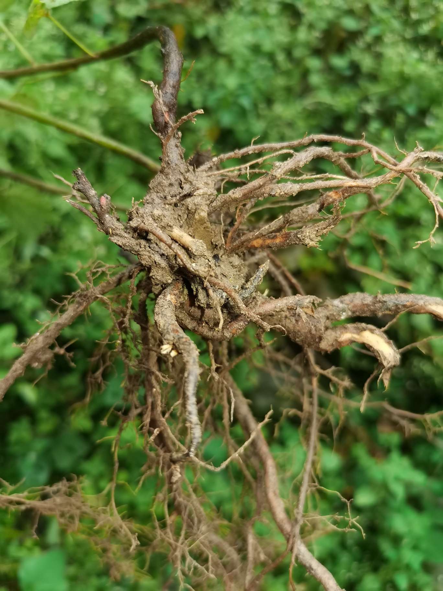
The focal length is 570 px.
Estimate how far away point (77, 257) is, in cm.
39.4
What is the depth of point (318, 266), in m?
0.42
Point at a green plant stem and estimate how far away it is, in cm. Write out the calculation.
Pixel: (70, 35)
Edge pixels: (48, 15), (94, 57)
Apparent size = √((94 − 48)² + (57 − 15)²) = 62 px
Physical size ≈ 3.4 cm
Distance from the camera = focal length × physical size ÷ apparent size = 570 × 3.4 ÷ 62 = 31.3 cm
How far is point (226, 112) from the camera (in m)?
0.42
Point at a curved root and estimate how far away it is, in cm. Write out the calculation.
Pixel: (187, 354)
Edge pixels: (166, 288), (193, 455)
Apparent size = √((193 − 166)² + (455 − 288)²) = 169 px
Physical size ≈ 6.6 cm
Distance from the camera = focal length × physical size ÷ apparent size = 570 × 6.6 ÷ 169 = 22.3 cm
